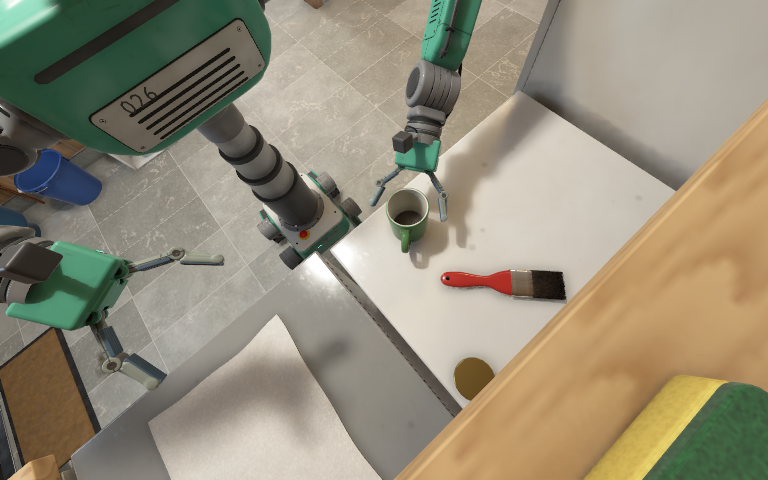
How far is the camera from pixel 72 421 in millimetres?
1379

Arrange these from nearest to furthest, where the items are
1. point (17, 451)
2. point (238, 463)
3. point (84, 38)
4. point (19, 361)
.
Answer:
1. point (84, 38)
2. point (238, 463)
3. point (17, 451)
4. point (19, 361)

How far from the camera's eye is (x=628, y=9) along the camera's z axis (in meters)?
0.471

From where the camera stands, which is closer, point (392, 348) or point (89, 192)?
point (392, 348)

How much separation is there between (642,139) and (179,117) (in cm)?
92.4

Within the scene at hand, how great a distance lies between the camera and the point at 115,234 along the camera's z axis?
172.4 centimetres

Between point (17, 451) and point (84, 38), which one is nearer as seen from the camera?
point (84, 38)

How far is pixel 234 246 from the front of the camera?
160.1cm

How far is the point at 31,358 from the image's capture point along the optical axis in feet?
4.960

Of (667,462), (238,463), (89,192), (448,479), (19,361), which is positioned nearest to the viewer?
(667,462)

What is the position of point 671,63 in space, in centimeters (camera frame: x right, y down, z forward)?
(48.3, -29.6, 47.5)

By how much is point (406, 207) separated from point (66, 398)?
2029mm

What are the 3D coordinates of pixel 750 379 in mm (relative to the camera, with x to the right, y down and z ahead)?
(171, 65, 132)

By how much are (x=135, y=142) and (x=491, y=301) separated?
716 millimetres

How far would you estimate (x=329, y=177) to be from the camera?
127.4cm

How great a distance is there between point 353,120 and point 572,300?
184.0 cm

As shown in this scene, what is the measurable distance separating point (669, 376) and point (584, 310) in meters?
0.044

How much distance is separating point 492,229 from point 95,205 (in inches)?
95.43

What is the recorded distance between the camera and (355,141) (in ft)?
5.710

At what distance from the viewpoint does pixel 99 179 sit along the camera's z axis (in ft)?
6.184

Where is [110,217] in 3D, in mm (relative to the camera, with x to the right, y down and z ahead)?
(-1713, -141, 1771)

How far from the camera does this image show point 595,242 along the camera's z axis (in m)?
0.549

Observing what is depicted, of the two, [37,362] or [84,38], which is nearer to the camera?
[84,38]
